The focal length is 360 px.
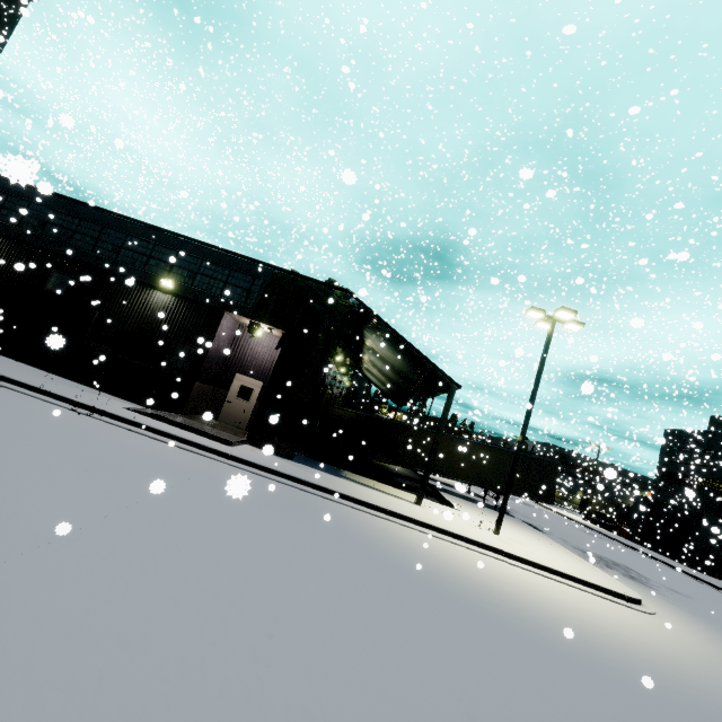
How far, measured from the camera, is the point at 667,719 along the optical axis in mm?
5691

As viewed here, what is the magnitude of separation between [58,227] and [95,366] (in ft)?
23.6

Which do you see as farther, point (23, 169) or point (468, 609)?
point (468, 609)

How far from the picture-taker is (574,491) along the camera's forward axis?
7250cm

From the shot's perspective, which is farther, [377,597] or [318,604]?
[377,597]

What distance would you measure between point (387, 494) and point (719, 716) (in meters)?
10.3

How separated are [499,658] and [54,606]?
20.0 feet

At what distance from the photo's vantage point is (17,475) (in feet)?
20.3

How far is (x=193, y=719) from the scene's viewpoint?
3.03 meters

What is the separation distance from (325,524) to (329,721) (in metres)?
5.98

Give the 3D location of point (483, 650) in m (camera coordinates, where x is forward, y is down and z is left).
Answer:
(5.80, 4.65, -1.97)

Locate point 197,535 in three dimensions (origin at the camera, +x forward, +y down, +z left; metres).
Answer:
(6.29, 3.04, 2.84)

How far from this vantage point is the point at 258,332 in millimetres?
16906

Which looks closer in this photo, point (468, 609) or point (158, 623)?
point (158, 623)

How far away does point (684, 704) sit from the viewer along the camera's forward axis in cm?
640

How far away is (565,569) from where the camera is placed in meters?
12.9

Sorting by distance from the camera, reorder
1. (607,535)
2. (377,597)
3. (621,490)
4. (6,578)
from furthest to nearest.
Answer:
(621,490) > (607,535) > (377,597) > (6,578)

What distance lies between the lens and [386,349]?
20.0 m

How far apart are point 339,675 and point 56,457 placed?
23.6 ft

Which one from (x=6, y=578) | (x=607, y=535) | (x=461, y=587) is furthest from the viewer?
(x=607, y=535)

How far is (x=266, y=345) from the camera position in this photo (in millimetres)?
18281

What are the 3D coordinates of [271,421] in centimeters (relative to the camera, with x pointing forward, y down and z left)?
(612, 102, 152)

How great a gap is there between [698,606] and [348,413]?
63.6 feet
